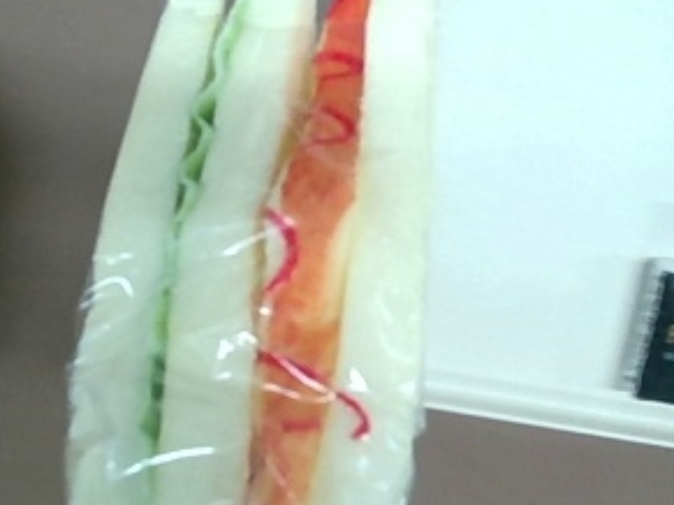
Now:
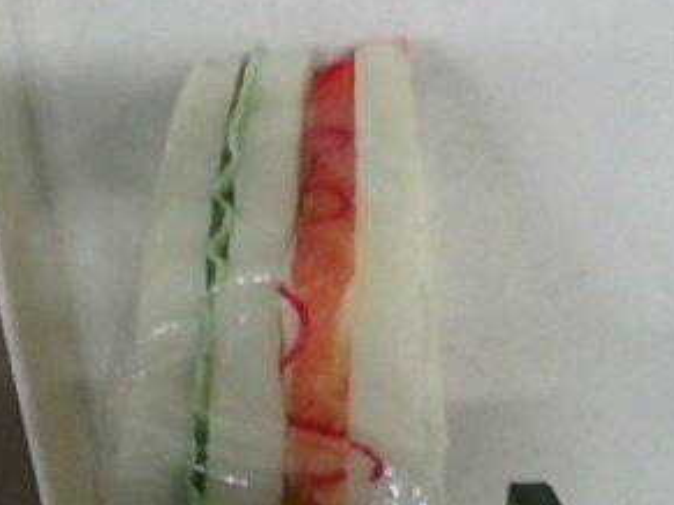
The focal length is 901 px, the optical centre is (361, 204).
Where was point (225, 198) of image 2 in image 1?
moved
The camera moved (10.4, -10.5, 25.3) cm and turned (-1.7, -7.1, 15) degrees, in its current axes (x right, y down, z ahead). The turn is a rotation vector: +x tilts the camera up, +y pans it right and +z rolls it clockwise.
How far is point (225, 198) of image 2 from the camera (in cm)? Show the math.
In image 1: it moved, so can't triangulate
Estimated depth ≈ 14.1 cm
